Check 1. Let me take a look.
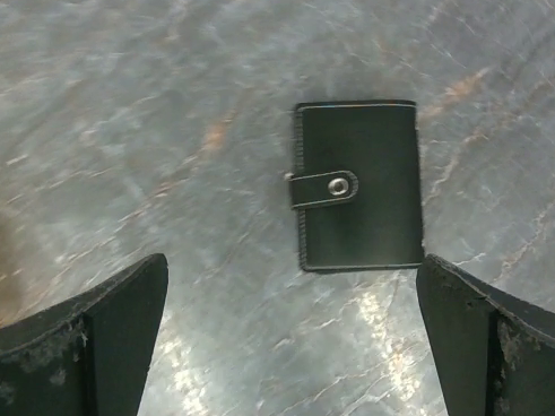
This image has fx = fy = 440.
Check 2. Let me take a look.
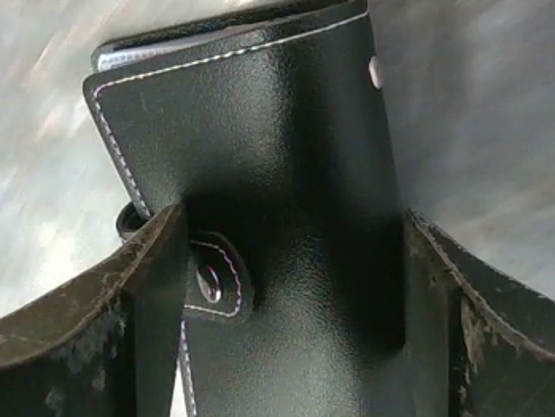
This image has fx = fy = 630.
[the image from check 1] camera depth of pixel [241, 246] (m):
0.290
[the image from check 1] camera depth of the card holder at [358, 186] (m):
0.262
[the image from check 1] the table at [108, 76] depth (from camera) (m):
0.297
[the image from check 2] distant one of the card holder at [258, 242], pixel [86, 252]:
pixel [86, 252]
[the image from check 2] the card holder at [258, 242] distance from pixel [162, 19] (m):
0.058
